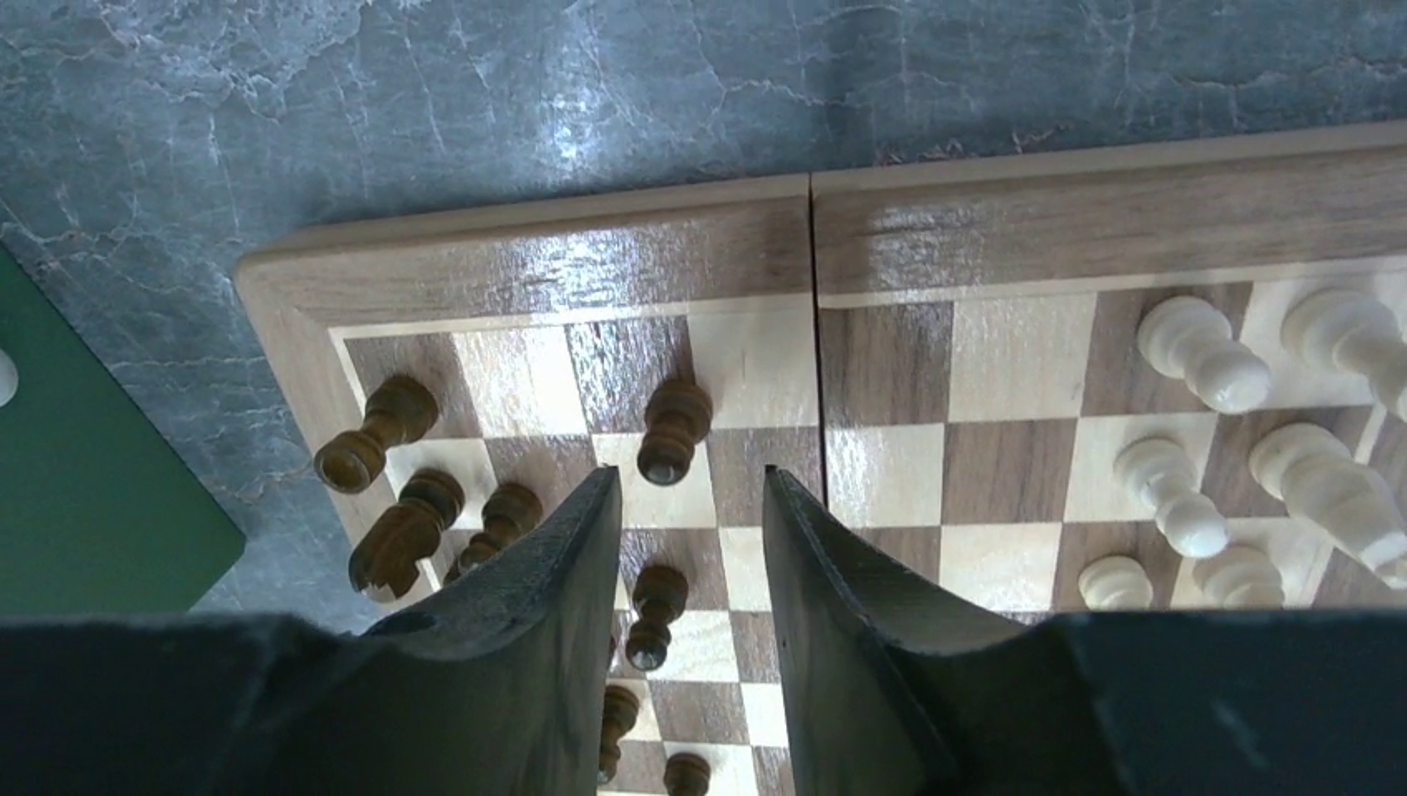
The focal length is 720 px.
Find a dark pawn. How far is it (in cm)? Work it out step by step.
Position in the image: (402, 410)
Opposite edges: (326, 485), (424, 388)
Apparent size = √((424 - 326)² + (485 - 388)²) = 138 px
Real size ≈ 3.3 cm
Depth = focal length · real size / apparent size = 720 · 3.3 / 138 = 17.2 cm
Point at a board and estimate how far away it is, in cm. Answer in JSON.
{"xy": [906, 352], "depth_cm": 16.1}
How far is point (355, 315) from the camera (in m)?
0.176
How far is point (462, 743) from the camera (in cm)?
5.5
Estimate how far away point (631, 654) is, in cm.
18.4
